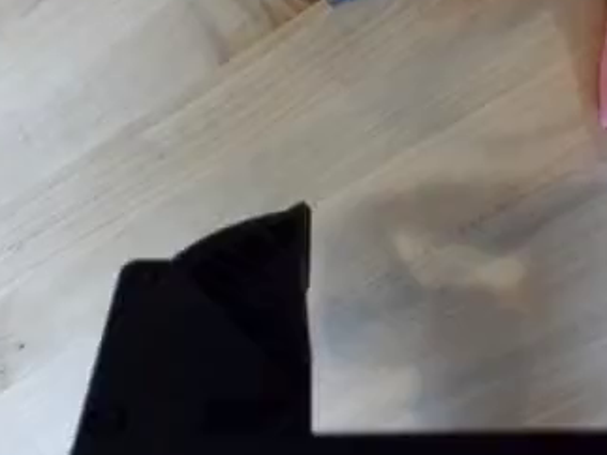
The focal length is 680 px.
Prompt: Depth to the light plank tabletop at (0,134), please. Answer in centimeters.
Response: 39.6 cm.

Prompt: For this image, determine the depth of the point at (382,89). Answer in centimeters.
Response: 34.3 cm.

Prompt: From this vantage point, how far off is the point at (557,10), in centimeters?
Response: 32.3 cm.

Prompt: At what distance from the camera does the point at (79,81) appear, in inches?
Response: 15.1 in.

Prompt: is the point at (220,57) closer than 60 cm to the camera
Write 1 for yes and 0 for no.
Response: 1

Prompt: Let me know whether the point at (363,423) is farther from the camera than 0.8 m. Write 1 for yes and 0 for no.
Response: 0

